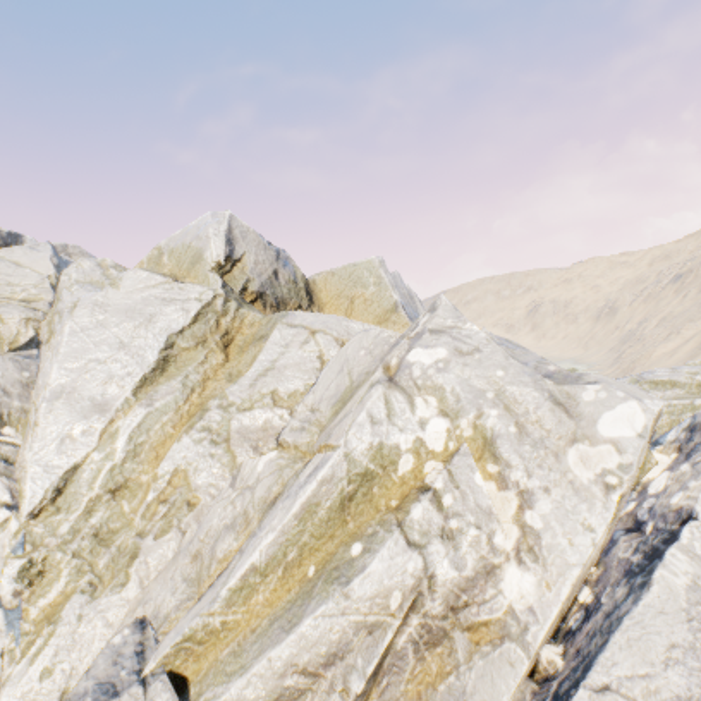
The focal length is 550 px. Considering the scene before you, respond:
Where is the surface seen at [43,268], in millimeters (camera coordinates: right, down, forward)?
(-12428, -3338, 21409)

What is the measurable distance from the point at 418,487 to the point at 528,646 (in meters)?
2.47

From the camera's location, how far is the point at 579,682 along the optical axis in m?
6.50

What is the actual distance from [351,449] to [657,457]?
5.04m

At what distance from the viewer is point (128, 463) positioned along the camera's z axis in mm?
13256

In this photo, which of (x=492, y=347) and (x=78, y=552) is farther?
(x=78, y=552)

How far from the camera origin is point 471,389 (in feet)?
31.0

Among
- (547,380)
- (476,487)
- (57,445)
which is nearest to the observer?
(476,487)

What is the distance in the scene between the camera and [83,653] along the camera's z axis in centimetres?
1091

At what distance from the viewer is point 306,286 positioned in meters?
21.1

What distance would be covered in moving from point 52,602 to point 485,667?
9073 millimetres

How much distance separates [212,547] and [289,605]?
3.42 m

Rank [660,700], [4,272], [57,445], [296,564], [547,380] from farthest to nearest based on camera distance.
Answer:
[4,272] → [57,445] → [547,380] → [296,564] → [660,700]

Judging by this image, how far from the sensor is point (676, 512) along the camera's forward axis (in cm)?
760

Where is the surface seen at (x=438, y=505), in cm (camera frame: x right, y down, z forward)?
(121, 212, 807)

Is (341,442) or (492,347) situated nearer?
(341,442)

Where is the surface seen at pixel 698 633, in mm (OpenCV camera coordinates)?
(3708, 2976, 6491)

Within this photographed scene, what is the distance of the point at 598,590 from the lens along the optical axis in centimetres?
774

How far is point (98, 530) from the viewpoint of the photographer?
12.6m

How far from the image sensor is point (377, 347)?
11594 mm

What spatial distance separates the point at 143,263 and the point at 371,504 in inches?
568

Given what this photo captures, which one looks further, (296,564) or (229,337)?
(229,337)

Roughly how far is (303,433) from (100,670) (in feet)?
16.7
